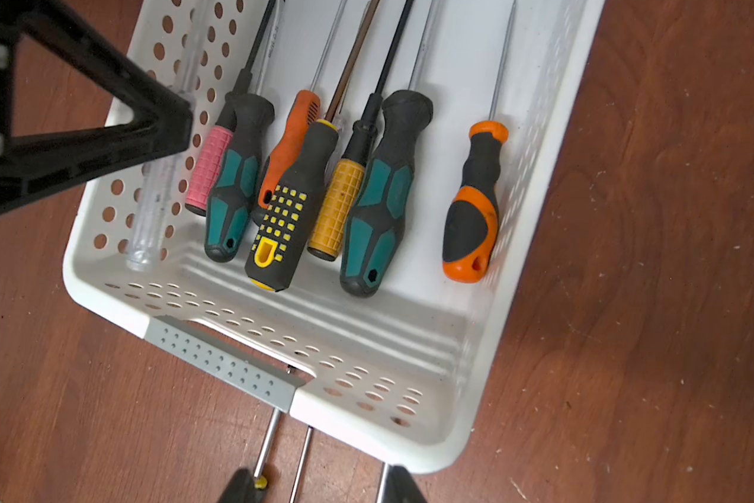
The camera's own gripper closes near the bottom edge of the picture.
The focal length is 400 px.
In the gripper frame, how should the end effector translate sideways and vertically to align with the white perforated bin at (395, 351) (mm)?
Right: 45 mm, down: 59 mm.
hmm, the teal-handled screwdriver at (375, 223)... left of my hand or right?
Right.
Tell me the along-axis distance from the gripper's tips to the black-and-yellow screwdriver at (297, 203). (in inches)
5.8 in.
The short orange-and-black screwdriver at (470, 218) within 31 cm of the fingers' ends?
Yes.
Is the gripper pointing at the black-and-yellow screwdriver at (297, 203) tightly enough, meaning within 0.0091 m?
No.
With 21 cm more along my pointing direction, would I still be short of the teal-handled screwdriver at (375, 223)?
No.
